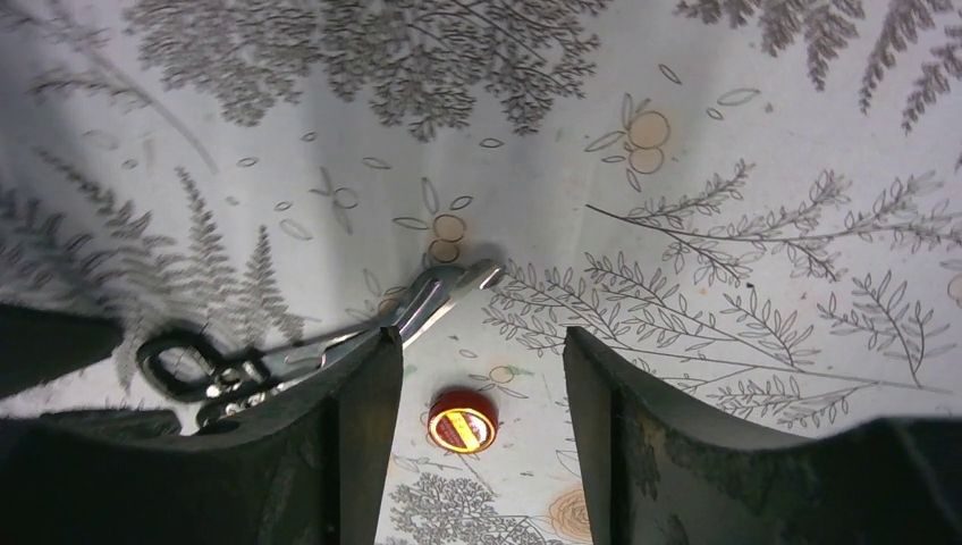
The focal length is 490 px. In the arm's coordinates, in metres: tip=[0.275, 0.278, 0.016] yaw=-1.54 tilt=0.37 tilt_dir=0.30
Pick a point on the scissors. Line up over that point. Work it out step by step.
Scissors: at (245, 377)
Going straight down, the gripper lands at: (487, 313)
Gap right in the image ≈ -0.092 m
Gap up in the image ≈ -0.033 m
Image right, in the arm's axes = (cos(yaw), sin(yaw)) = (cos(-1.54), sin(-1.54)) = (0.031, -1.000)
Image up, in the arm's axes = (-sin(yaw), cos(yaw)) = (1.000, 0.031)
Move = gap right · image right + gap up · image up = -0.092 · (0.031, -1.000) + (-0.033) · (1.000, 0.031) = (-0.036, 0.091) m
New position = tip + move = (0.275, 0.278) + (-0.036, 0.091) = (0.239, 0.369) m
Distance to move = √((-0.036)² + 0.091²) = 0.098 m
Lined up already (within 0.02 m)? 0.098 ≥ 0.02, so no
